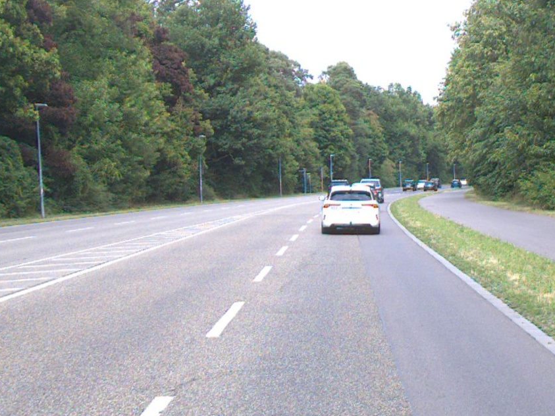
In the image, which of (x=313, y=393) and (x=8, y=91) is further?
(x=8, y=91)

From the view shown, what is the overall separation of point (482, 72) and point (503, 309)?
6716 centimetres

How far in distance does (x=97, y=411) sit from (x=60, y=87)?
53.2 metres

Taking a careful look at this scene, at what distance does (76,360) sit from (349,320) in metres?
3.46

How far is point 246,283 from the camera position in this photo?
16.1 m

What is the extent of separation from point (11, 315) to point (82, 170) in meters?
48.0

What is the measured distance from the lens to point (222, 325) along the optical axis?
11427mm

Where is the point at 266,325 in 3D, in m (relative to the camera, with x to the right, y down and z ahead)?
(-0.11, 1.19, 11.37)

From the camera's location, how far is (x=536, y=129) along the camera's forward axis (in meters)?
46.5

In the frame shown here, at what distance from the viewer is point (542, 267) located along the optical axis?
57.1 feet

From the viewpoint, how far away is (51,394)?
26.0 ft

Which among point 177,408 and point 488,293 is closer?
point 177,408

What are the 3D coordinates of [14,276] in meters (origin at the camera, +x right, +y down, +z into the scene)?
(-4.27, 1.07, 17.84)

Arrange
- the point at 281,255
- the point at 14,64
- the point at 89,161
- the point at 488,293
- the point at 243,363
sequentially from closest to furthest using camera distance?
1. the point at 243,363
2. the point at 488,293
3. the point at 281,255
4. the point at 14,64
5. the point at 89,161

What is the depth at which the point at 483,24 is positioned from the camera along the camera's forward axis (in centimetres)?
7675

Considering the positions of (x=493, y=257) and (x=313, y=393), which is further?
(x=493, y=257)

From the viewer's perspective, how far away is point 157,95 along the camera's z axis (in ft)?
253

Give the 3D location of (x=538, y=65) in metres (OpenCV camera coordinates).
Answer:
(12.23, -6.37, 48.98)

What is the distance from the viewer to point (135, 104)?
232 ft

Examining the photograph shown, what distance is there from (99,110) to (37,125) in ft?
36.0

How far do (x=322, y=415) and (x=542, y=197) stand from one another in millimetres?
39925

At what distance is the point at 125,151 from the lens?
6910 cm

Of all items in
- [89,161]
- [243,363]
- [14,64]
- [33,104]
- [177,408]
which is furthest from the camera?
[89,161]
